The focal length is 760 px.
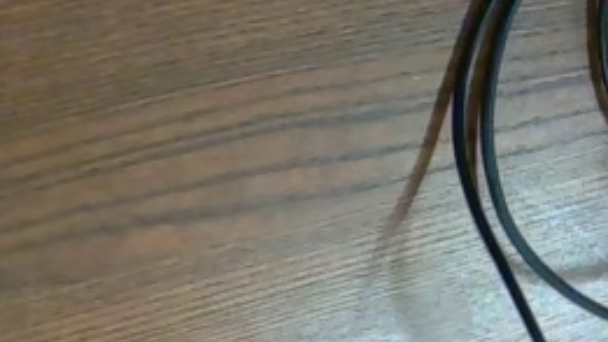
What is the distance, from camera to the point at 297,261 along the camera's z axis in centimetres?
22.8

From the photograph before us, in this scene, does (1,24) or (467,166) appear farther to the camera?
(467,166)

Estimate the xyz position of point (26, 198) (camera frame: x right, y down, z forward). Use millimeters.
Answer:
(-72, 7, 192)

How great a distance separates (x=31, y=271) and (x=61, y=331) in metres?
0.020

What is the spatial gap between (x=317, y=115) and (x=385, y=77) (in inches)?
0.92

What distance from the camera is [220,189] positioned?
0.213m

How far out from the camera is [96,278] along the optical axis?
20.4cm

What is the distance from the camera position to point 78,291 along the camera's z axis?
203mm

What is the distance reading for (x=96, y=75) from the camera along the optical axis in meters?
0.193

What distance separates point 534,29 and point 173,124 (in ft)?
0.383

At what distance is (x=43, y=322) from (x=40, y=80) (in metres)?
0.066

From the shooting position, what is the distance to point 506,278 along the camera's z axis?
261 millimetres

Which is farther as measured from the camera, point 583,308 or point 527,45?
point 583,308

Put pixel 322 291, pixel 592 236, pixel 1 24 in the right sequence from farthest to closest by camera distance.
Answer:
pixel 592 236
pixel 322 291
pixel 1 24

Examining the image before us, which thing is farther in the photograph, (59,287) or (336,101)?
(336,101)

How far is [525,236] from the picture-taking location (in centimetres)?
26.1

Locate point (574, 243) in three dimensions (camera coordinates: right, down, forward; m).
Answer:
(0.094, 0.026, 0.270)

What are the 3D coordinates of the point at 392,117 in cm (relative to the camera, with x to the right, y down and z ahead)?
(2.6, -1.5, 23.0)

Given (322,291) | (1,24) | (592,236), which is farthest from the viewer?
(592,236)

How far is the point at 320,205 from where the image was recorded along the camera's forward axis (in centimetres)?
22.7

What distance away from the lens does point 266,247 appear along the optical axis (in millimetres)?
223

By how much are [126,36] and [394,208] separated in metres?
0.097

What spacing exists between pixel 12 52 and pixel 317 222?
0.322ft
